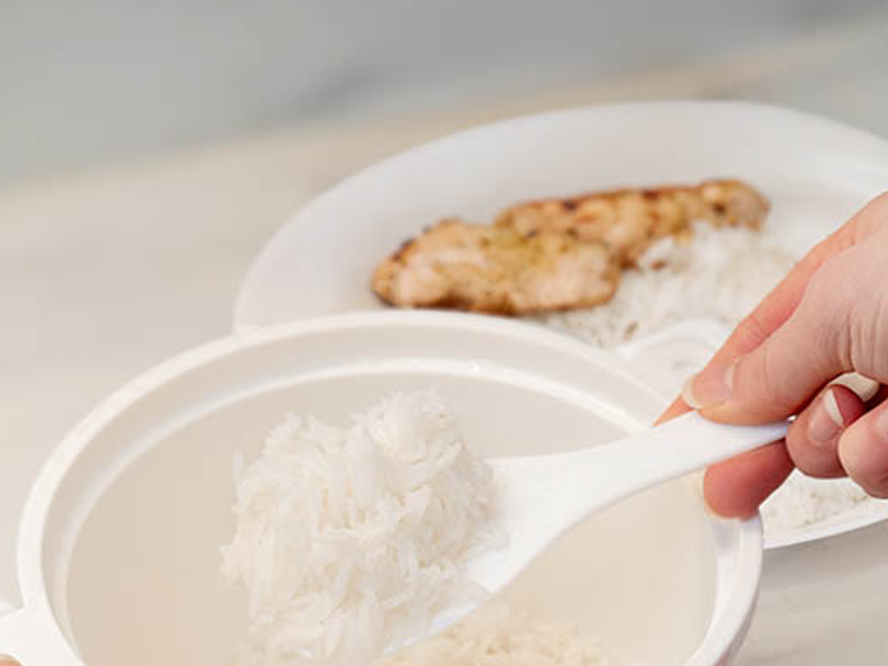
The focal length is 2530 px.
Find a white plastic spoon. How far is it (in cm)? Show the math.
Pixel: (591, 491)
Endpoints: (431, 619), (786, 425)
Size in the image = sqrt((786 - 431)**2 + (619 - 425)**2) = 405 px
Real size ~ 11.1 cm
Depth = focal length * real size / size in the image = 2530 * 11.1 / 405 = 69.3 cm
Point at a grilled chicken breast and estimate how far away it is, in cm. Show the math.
Pixel: (553, 249)
Endpoints: (376, 291), (765, 200)
Size in the image = sqrt((765 - 376)**2 + (291 - 200)**2) = 400 px
Real size ~ 14.2 cm
Depth = focal length * real size / size in the image = 2530 * 14.2 / 400 = 89.8 cm
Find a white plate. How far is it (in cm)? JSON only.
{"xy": [584, 164], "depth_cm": 93.6}
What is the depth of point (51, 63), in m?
0.956
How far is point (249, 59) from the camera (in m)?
0.987
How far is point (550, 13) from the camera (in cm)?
101.1
